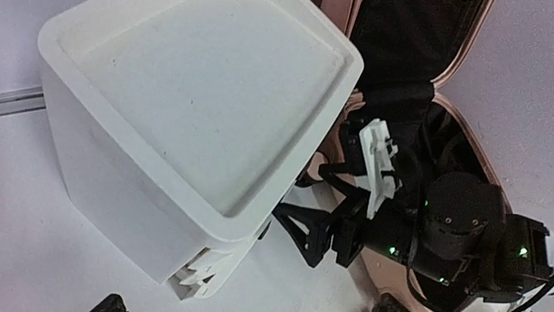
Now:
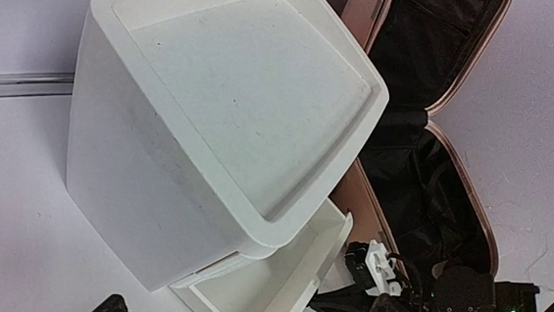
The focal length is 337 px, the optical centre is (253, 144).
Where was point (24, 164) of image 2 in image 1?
[25, 176]
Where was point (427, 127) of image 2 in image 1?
[434, 99]
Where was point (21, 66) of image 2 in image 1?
[18, 83]
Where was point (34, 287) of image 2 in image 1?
[41, 289]
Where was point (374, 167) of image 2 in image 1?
hidden
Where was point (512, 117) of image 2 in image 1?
[524, 83]
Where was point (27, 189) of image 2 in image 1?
[30, 199]
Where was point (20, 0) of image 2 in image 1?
[3, 25]
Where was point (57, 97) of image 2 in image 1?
hidden
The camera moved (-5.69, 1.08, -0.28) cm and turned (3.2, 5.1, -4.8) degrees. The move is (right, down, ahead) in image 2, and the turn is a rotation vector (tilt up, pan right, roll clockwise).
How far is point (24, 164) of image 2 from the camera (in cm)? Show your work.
In image 1: (25, 176)
Lens distortion: too large to triangulate
Depth by eye ≈ 35.1 cm
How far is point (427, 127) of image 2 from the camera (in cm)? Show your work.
In image 1: (434, 99)
Lens distortion: too large to triangulate
Depth by eye ≈ 71.9 cm
